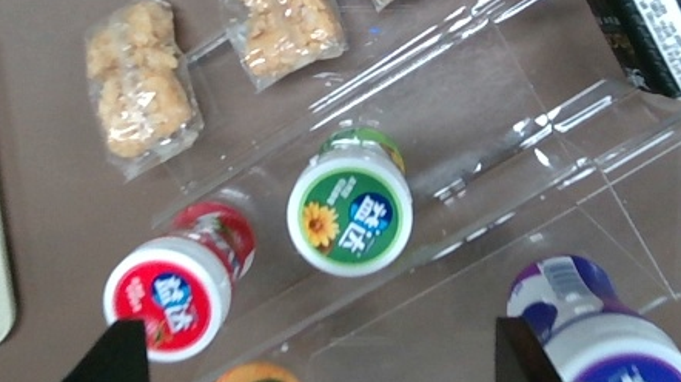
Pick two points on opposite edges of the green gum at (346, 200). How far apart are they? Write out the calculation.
True size ≈ 5.4 cm
Edges: (306, 168), (404, 246)
Size in the image = √((404 − 306)² + (246 − 168)²) = 125 px
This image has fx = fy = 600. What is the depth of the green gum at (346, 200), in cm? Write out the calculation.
Distance from the camera = focal length × true size ÷ size in the image = 600 × 5.4 ÷ 125 = 25.9 cm
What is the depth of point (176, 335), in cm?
26.8
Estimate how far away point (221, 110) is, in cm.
42.6
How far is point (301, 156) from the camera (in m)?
0.43
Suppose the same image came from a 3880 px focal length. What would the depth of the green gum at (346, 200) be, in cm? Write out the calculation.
Distance from the camera = focal length × true size ÷ size in the image = 3880 × 5.4 ÷ 125 = 167.6 cm
